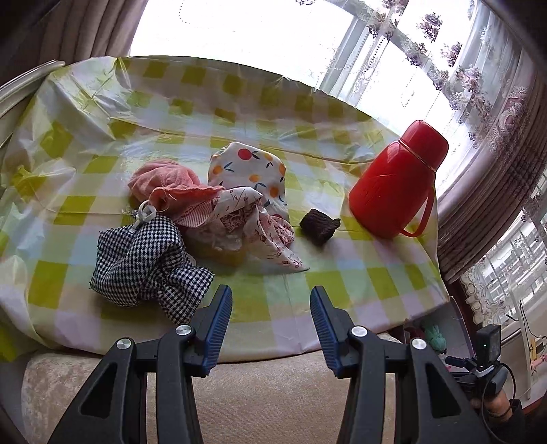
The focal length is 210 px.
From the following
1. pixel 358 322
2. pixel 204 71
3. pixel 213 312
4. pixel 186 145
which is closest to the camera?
pixel 213 312

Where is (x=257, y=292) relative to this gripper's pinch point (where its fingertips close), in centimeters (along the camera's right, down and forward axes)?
(-1.2, 2.4, 8.4)

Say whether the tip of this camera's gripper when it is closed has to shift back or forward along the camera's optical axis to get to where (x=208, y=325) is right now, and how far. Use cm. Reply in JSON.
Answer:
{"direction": "back", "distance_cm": 5.0}

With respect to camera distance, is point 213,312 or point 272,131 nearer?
point 213,312

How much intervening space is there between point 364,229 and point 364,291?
14.1cm

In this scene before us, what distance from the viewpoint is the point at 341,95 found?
606 mm

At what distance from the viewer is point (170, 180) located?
0.622 ft

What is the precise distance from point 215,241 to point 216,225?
16mm

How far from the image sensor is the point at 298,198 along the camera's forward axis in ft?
1.15

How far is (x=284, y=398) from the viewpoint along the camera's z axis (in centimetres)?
11.3

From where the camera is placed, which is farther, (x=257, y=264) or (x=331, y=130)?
(x=331, y=130)

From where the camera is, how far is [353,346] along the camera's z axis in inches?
2.78

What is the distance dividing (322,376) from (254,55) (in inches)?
29.73

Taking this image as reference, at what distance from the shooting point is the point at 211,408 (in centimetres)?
9.7

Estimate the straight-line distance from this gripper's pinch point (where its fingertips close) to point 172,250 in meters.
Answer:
0.09

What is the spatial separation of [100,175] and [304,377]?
367 millimetres

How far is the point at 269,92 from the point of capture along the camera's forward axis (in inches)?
19.05

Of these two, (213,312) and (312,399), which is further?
(312,399)

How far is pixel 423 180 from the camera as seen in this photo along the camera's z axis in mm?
275

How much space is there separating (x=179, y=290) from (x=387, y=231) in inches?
13.99

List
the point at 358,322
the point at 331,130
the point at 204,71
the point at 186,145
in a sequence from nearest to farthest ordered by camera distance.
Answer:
the point at 358,322 < the point at 186,145 < the point at 204,71 < the point at 331,130

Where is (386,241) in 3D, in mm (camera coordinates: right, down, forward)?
(227, 10, 365)

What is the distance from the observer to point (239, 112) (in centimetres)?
47.7

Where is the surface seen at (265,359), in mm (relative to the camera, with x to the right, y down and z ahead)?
(-3, 115, 173)

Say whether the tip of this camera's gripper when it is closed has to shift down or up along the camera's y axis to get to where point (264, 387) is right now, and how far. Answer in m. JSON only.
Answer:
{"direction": "down", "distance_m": 0.073}

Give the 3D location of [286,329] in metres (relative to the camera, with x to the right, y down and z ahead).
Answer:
(0.017, 0.093, 0.197)

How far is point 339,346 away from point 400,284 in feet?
0.99
